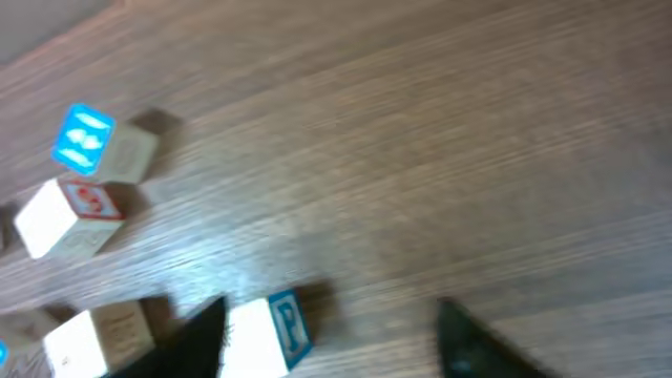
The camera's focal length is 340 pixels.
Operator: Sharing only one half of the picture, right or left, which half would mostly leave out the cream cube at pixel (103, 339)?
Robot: Right.
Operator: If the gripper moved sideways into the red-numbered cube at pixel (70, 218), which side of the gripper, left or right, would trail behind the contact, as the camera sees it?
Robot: Right.
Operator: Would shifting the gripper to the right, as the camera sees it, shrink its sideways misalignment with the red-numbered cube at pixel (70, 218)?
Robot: No.
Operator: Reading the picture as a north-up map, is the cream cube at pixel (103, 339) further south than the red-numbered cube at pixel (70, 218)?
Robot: Yes.
